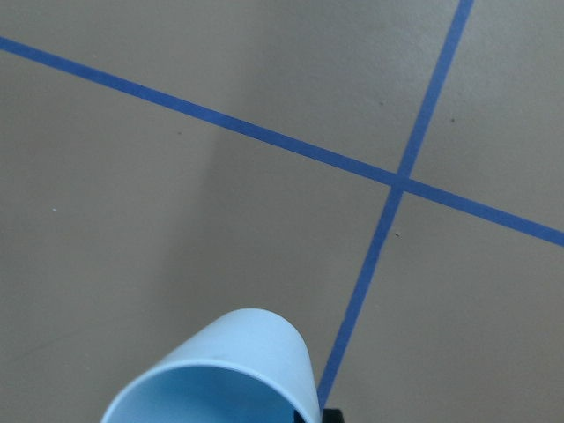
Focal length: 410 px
Along the viewing direction, how far away is point [308, 404] in cm? Don't use digits.
Thirteen centimetres
Is point [404, 133] located more distant from the camera compared to point [292, 343]?
Yes
From point [124, 276], how far is point [55, 137] in cm? Don't use digits.
Thirteen centimetres
Tell me the distance from the viewpoint to point [55, 137]. In cm, please. Don't use digits.
Thirty-five centimetres
